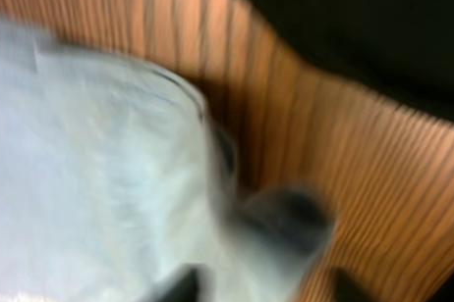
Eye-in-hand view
Is the grey garment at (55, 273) right of the gripper or left of it? Answer in a sentence.
Answer: To bring the tool in line with the grey garment, nudge it left.
Depth of the grey garment from the viewer in cm? Answer in a sentence.
Answer: The depth at the grey garment is 24.4 centimeters.
